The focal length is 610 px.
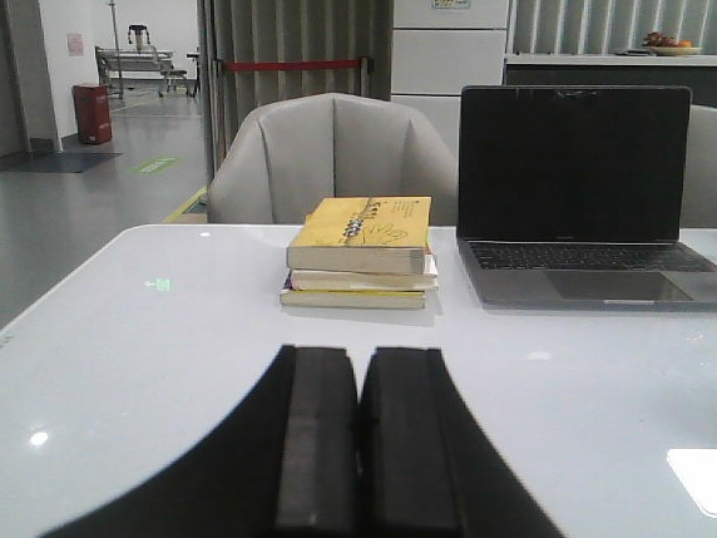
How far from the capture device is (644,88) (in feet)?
2.645

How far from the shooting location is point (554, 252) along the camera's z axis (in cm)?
79.5

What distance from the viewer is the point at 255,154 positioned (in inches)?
44.79

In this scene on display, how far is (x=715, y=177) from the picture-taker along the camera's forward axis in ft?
3.512

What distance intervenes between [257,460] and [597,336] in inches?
22.31

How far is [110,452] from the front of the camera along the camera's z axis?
0.424m

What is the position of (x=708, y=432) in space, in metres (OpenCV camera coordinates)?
(0.252, 0.117, 0.450)

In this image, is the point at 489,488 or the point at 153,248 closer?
the point at 489,488

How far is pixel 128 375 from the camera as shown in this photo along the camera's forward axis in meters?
0.519

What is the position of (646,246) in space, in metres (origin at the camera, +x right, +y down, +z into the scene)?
(0.381, -0.030, 0.820)

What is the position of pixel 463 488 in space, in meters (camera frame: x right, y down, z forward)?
(0.013, 0.027, 0.077)

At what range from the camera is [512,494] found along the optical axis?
3.02 inches

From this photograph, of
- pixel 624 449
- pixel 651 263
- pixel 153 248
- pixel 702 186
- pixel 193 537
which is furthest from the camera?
pixel 702 186

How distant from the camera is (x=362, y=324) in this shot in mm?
613

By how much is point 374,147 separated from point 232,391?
0.792m

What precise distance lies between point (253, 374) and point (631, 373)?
0.320 meters

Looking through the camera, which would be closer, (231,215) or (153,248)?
(153,248)

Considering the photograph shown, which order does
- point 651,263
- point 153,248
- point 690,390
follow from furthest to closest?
point 153,248
point 651,263
point 690,390

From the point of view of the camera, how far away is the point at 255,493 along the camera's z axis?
7.2cm

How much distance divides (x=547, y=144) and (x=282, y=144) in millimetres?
533

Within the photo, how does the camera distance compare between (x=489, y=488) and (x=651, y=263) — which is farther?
(x=651, y=263)

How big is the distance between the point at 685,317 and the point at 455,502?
64.3cm
